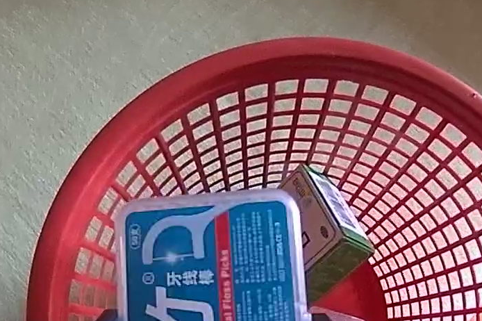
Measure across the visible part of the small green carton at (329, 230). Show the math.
Physical size ≈ 6.2 cm
Edge pixels: (313, 166), (343, 281)
Apparent size = √((343 − 313)² + (281 − 166)²) = 119 px
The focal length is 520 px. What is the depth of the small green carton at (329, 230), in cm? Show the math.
Depth = focal length × physical size ÷ apparent size = 520 × 6.2 ÷ 119 = 27.1 cm
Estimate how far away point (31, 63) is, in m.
0.406
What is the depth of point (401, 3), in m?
0.455
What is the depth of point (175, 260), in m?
0.143
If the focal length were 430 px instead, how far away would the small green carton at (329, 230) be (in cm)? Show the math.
Depth = focal length × physical size ÷ apparent size = 430 × 6.2 ÷ 119 = 22.4 cm
